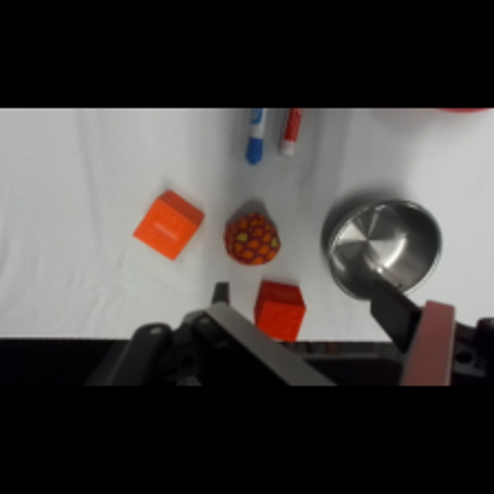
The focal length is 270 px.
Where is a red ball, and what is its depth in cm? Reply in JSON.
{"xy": [252, 237], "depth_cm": 31.4}
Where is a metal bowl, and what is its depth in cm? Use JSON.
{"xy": [380, 245], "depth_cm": 36.6}
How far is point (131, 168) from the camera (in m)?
0.329
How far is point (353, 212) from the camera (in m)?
0.323
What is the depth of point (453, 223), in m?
0.363
